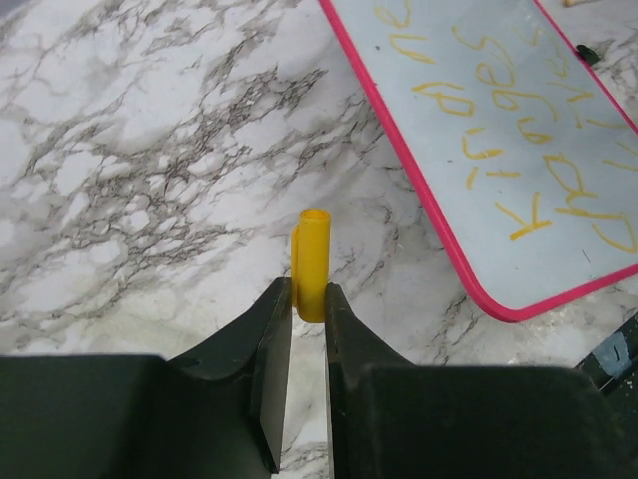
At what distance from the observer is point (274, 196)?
39.5 centimetres

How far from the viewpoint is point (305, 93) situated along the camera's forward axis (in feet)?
1.402

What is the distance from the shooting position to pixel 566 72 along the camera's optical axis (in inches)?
13.76

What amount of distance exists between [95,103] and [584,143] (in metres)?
0.491

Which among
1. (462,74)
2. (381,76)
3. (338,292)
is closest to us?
(338,292)

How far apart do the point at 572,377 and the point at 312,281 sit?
10.8 centimetres

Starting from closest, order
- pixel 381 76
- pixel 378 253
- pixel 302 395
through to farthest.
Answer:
pixel 381 76 → pixel 302 395 → pixel 378 253

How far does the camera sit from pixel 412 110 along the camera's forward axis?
23.7 centimetres

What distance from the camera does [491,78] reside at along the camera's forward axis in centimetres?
29.2

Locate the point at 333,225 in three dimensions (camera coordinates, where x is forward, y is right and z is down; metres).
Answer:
(0.381, 0.014, -0.014)

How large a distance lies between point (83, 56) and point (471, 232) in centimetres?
49.7

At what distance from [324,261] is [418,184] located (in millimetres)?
93

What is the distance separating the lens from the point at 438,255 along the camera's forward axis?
1.196 ft

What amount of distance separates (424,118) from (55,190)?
392 millimetres

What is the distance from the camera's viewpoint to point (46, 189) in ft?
1.376

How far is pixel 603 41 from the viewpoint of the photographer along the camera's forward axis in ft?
1.365

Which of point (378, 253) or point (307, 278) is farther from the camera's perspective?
point (378, 253)

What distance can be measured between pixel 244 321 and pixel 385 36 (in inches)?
9.35

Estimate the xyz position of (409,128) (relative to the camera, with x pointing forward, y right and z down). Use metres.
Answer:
(0.227, 0.053, -0.064)

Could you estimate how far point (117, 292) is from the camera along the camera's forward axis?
1.246 ft

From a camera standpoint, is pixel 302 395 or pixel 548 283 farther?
pixel 302 395

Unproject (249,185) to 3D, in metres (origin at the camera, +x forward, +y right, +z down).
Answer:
(0.401, -0.071, -0.055)

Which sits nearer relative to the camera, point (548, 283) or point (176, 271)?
point (548, 283)
